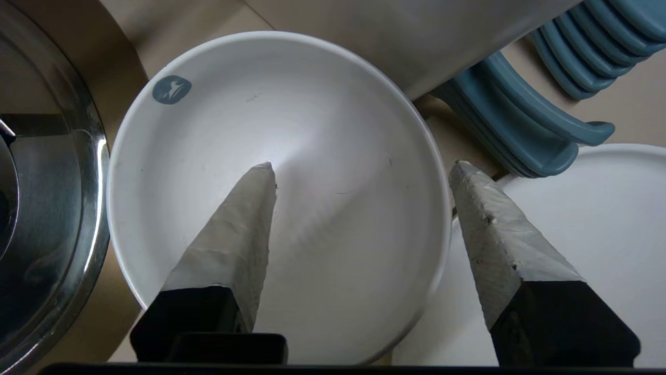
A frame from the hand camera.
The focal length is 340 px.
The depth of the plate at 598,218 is 0.183 m.
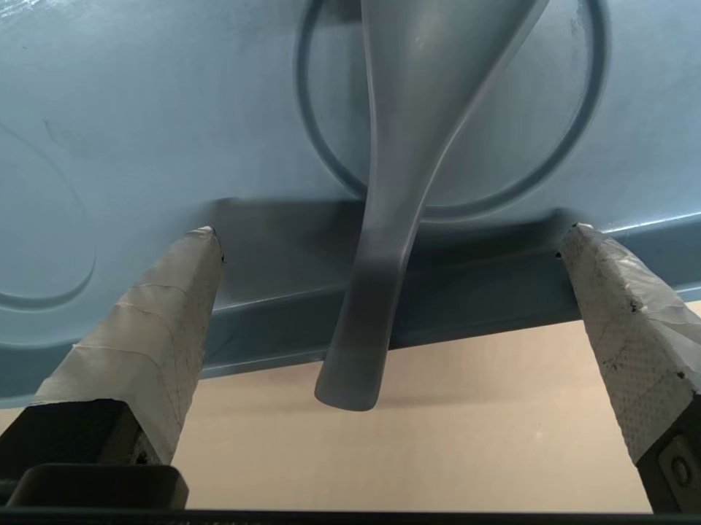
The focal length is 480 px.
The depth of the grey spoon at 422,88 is 0.089 m.
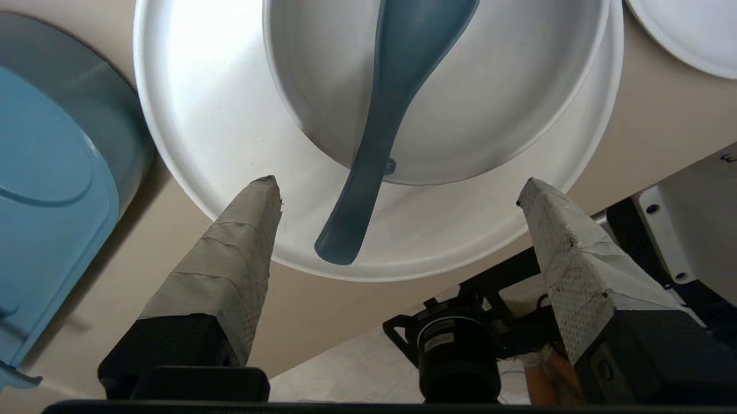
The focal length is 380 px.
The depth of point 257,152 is 0.215 m.
